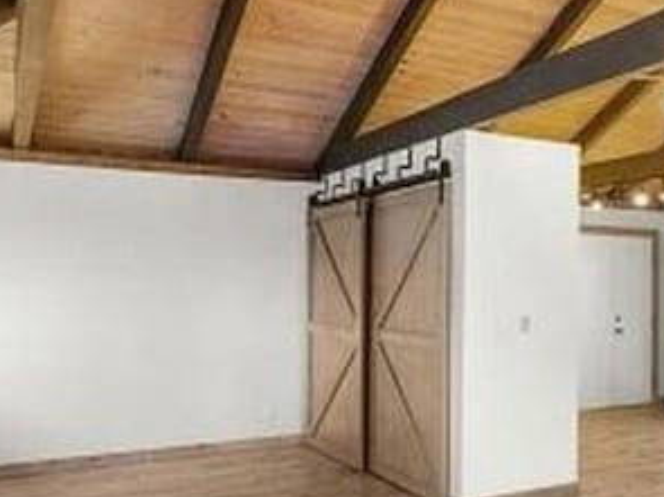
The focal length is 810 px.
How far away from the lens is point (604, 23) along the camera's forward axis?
5.72 metres

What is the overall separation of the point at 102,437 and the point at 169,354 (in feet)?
2.83

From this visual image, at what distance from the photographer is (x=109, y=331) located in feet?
23.1

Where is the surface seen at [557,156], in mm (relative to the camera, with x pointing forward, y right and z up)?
(5515, 1574, 645)

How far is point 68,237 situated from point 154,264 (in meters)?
0.70

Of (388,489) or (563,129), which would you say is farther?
(563,129)

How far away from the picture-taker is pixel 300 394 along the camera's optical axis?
7.69m

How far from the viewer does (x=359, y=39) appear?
584 cm

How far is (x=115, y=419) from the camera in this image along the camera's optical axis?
7034mm

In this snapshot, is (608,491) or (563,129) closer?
(608,491)

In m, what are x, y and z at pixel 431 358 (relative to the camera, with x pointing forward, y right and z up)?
(5.51, 0.69, -0.76)

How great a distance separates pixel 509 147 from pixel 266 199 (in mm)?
2880

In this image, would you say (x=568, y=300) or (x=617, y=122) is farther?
(x=617, y=122)

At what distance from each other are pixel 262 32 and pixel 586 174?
4060 mm

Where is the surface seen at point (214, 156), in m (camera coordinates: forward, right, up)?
(7.36, -1.00, 0.80)

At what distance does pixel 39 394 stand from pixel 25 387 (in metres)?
0.11

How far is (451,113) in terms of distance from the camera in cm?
542

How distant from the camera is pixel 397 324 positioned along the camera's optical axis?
237 inches

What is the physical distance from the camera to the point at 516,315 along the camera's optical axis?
212 inches

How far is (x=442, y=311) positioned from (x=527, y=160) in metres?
1.19

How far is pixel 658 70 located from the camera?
3.97m
